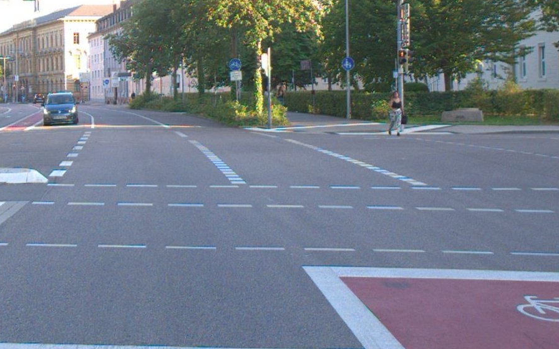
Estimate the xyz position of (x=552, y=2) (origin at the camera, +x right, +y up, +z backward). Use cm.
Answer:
(1199, 730, -4578)

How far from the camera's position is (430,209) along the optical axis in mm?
14228

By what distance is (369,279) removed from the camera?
28.1ft

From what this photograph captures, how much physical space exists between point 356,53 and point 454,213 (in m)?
43.1

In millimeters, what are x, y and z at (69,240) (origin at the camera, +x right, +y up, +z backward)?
(-2150, -658, -10242)

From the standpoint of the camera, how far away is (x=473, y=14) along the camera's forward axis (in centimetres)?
4701

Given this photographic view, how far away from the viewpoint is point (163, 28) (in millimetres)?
68537

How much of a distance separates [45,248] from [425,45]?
40.6 m

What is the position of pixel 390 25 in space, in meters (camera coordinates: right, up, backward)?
(5.21, 6.72, -48.22)

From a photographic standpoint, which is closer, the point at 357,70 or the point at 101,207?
the point at 101,207

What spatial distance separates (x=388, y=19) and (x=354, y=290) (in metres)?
41.4

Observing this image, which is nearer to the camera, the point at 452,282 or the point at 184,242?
the point at 452,282

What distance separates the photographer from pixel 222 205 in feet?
46.2

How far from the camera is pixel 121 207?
13533 millimetres

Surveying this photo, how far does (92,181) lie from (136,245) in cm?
767

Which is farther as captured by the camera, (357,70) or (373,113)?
(357,70)

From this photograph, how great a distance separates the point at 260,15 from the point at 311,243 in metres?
35.0

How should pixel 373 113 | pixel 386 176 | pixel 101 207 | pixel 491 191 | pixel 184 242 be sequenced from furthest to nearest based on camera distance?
pixel 373 113, pixel 386 176, pixel 491 191, pixel 101 207, pixel 184 242

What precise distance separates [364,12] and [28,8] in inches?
638

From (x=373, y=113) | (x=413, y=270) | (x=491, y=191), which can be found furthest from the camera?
(x=373, y=113)

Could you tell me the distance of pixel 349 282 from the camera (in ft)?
27.7

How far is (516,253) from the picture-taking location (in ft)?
34.0

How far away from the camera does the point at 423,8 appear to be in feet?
153
